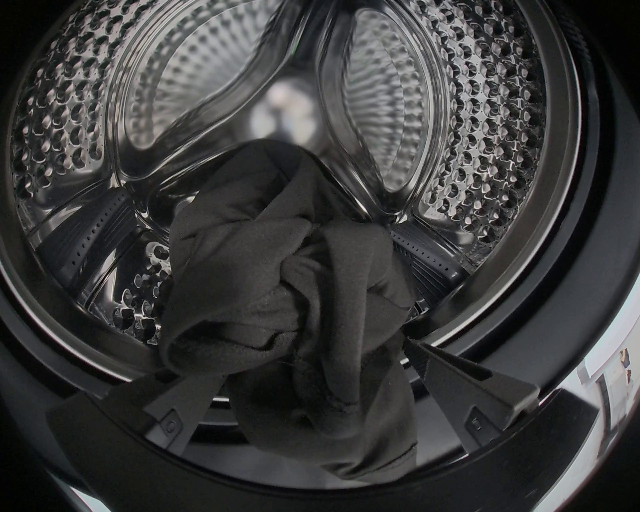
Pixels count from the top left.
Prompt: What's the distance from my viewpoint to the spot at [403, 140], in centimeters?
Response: 22.6

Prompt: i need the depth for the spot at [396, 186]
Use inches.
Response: 10.8

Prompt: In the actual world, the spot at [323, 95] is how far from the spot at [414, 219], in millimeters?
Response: 241

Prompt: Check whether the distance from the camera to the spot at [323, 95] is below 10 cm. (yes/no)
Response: No.

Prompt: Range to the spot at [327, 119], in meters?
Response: 0.176

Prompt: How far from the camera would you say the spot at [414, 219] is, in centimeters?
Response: 28.2

